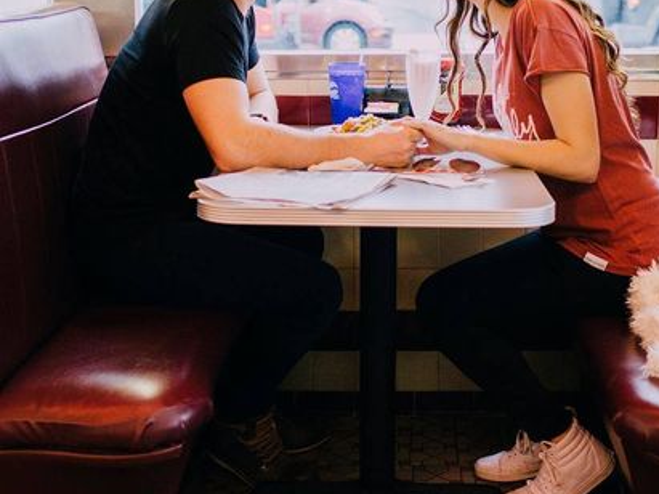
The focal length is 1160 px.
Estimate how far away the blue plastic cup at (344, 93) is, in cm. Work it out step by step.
Endpoints: (342, 61), (342, 123)
Actual span: about 16.6 cm
Span in the image = 123 - 61 = 62 px
Depth = focal length * actual span / span in the image = 1160 * 16.6 / 62 = 310.6 cm
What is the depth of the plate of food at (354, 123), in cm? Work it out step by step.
Endpoints: (321, 133), (382, 117)
Actual span: about 14.8 cm
Span in the image = sqrt((382 - 321)^2 + (133 - 117)^2) = 63 px
Depth = focal length * actual span / span in the image = 1160 * 14.8 / 63 = 272.5 cm
